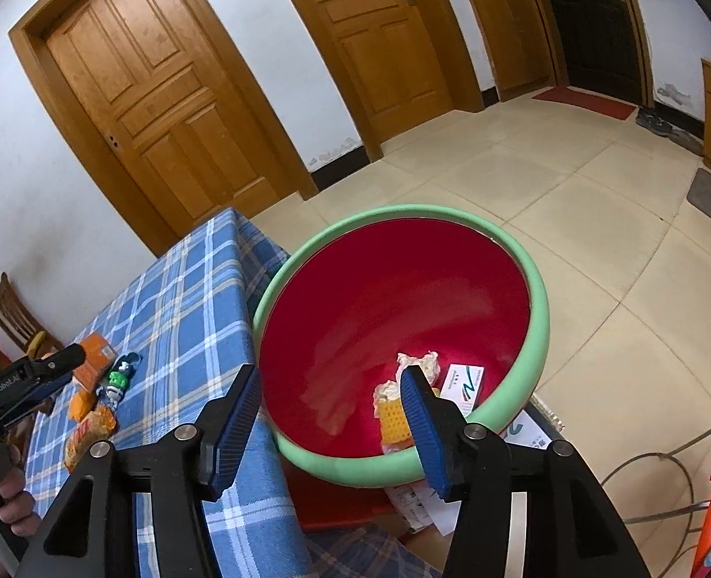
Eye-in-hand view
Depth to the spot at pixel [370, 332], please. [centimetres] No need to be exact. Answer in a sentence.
The spot at pixel [370, 332] appears at a camera distance of 39 cm.
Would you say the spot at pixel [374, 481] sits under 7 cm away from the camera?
no
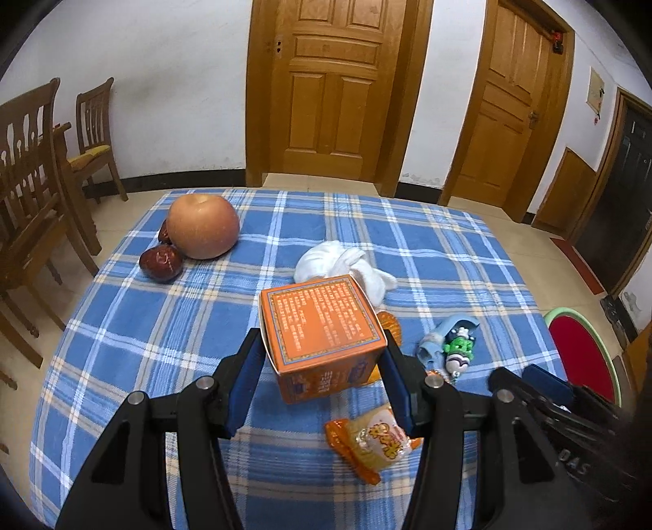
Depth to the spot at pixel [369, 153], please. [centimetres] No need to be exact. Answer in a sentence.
The spot at pixel [369, 153] appears at a camera distance of 160 cm.
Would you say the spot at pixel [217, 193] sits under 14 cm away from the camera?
no
